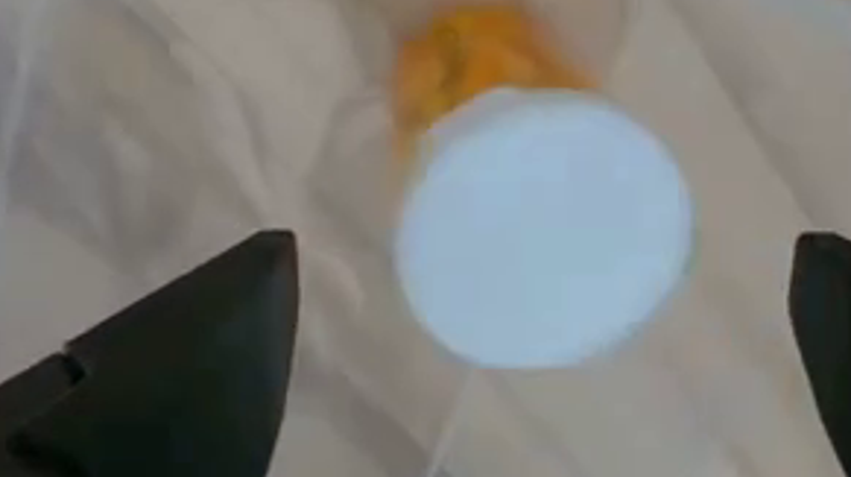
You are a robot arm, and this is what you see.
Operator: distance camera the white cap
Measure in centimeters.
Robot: approximately 15.4 cm
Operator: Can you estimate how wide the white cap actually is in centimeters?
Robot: approximately 4.9 cm
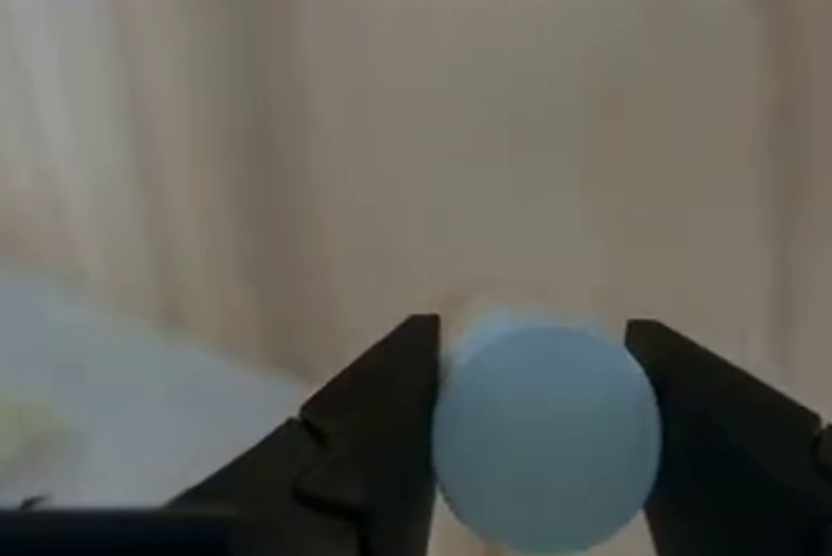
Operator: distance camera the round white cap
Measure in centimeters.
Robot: approximately 8.6 cm
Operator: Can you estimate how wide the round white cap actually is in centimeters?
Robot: approximately 2.5 cm
